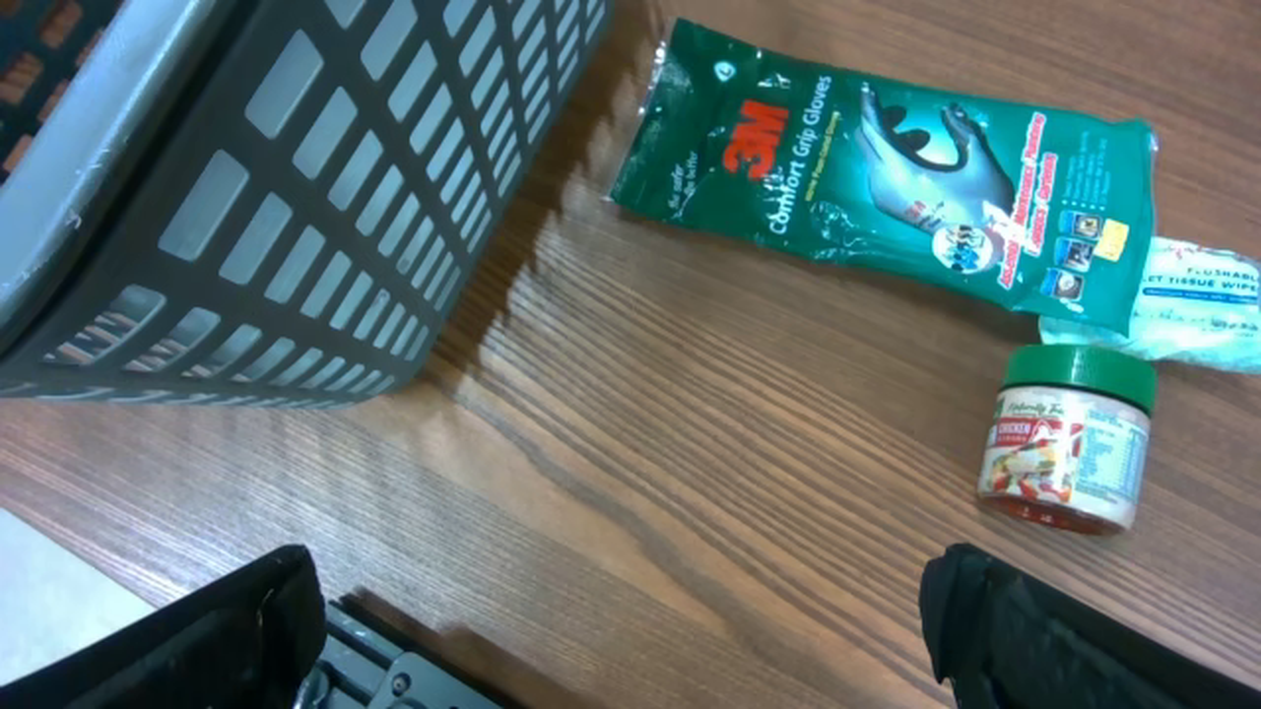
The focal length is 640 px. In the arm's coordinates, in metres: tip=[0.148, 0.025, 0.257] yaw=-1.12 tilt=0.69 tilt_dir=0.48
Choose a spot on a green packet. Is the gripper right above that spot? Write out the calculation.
Green packet: pixel (960, 190)
Where the gripper would land: (640, 529)
Gap right in the picture ≈ 0.184 m
Gap up in the picture ≈ 0.193 m
Picture right, in the arm's axes = (cos(yaw), sin(yaw)) = (cos(-1.12), sin(-1.12)) = (0.436, -0.900)
Picture up, in the arm's axes = (-sin(yaw), cos(yaw)) = (0.900, 0.436)
Move = gap right × picture right + gap up × picture up = 0.184 × (0.436, -0.900) + 0.193 × (0.900, 0.436) = (0.254, -0.081) m
Goal = tip + move = (0.148, 0.025) + (0.254, -0.081) = (0.402, -0.056) m
Length of the move = √(0.254² + (-0.081)²) = 0.267 m
Lined up (within 0.02 m)? 0.267 ≥ 0.02, so no
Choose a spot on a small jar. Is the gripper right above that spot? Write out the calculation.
Small jar: pixel (1066, 450)
Where the gripper would land: (640, 529)
Gap right in the picture ≈ 0.205 m
Gap up in the picture ≈ 0.040 m
Picture right, in the arm's axes = (cos(yaw), sin(yaw)) = (cos(-1.12), sin(-1.12)) = (0.436, -0.900)
Picture up, in the arm's axes = (-sin(yaw), cos(yaw)) = (0.900, 0.436)
Move = gap right × picture right + gap up × picture up = 0.205 × (0.436, -0.900) + 0.040 × (0.900, 0.436) = (0.125, -0.167) m
Goal = tip + move = (0.148, 0.025) + (0.125, -0.167) = (0.273, -0.142) m
Length of the move = √(0.125² + (-0.167)²) = 0.209 m
Lined up (within 0.02 m)? 0.209 ≥ 0.02, so no
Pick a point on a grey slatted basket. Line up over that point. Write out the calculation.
Grey slatted basket: pixel (261, 282)
Where the gripper would land: (640, 529)
Gap right in the picture ≈ -0.112 m
Gap up in the picture ≈ 0.074 m
Picture right, in the arm's axes = (cos(yaw), sin(yaw)) = (cos(-1.12), sin(-1.12)) = (0.436, -0.900)
Picture up, in the arm's axes = (-sin(yaw), cos(yaw)) = (0.900, 0.436)
Move = gap right × picture right + gap up × picture up = -0.112 × (0.436, -0.900) + 0.074 × (0.900, 0.436) = (0.018, 0.133) m
Goal = tip + move = (0.148, 0.025) + (0.018, 0.133) = (0.166, 0.158) m
Length of the move = √(0.018² + 0.133²) = 0.134 m
Already lined up (within 0.02 m)? 0.134 ≥ 0.02, so no
